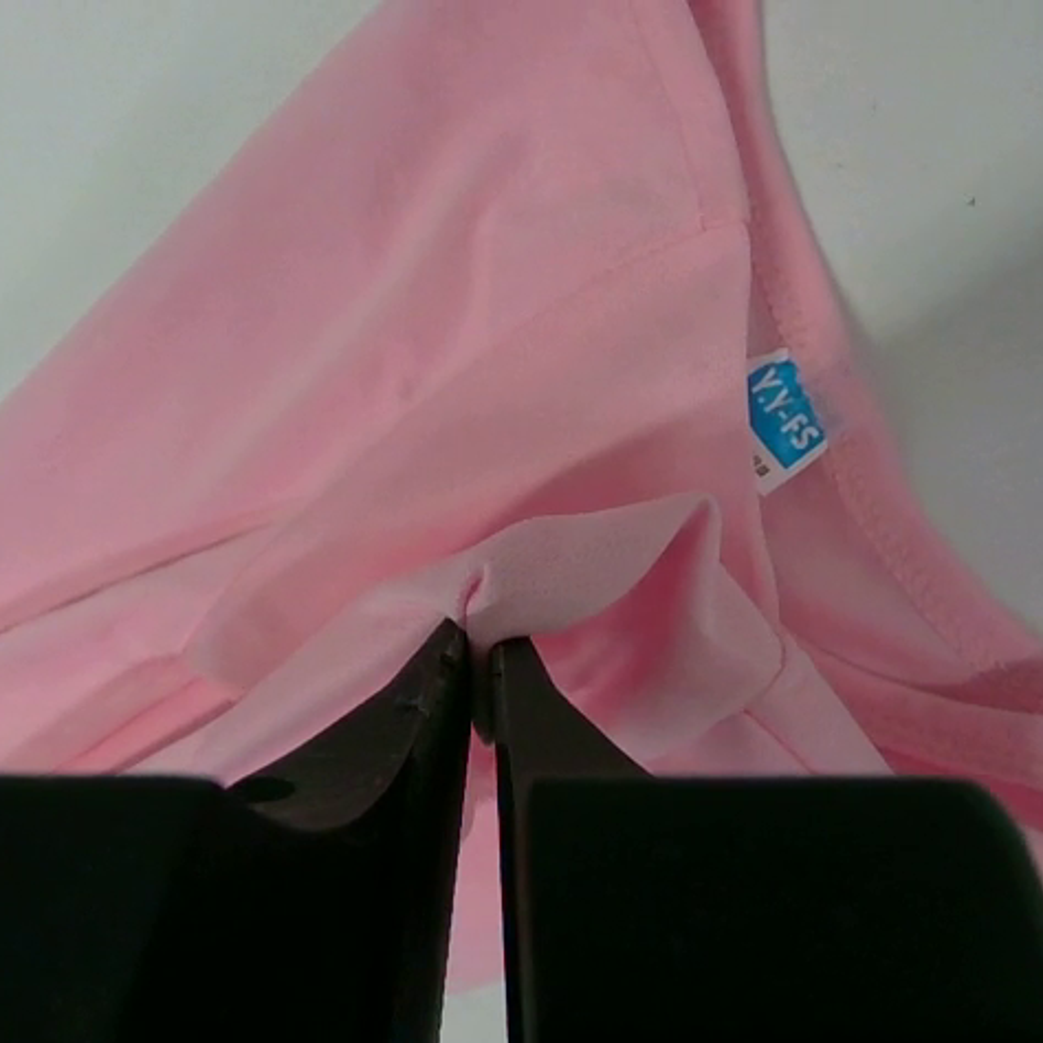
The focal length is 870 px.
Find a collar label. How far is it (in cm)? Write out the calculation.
Position in the image: (784, 421)
Edge pixels: (779, 351), (792, 473)
Apparent size = √((792 - 779)² + (473 - 351)²) = 123 px
Real size ≈ 2.5 cm
Depth = focal length · real size / apparent size = 870 · 2.5 / 123 = 17.7 cm
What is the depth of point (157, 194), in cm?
23.1
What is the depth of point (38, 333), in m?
0.260
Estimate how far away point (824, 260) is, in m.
0.171
